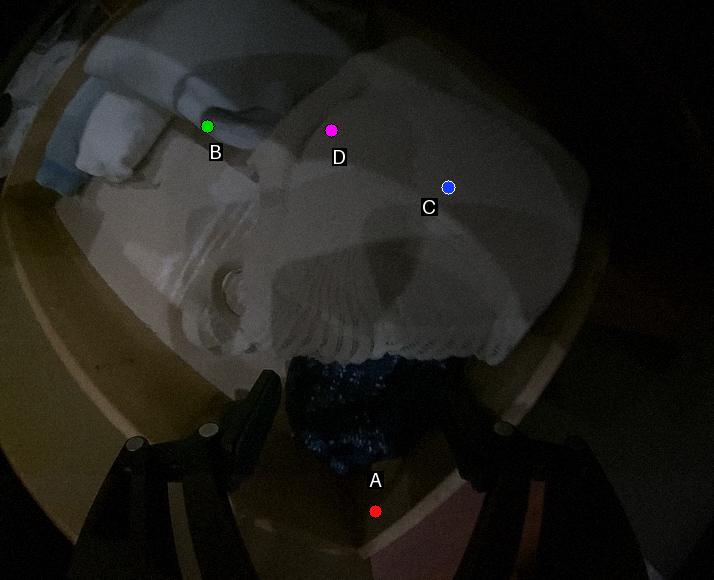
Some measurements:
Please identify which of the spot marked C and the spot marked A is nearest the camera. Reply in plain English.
That would be the spot marked C.
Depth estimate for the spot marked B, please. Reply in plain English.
Approximately 0.090m.
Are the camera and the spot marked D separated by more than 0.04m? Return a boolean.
True
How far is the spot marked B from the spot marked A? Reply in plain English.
Looks like 0.195m.
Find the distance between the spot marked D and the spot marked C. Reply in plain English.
Approximately 0.052m.
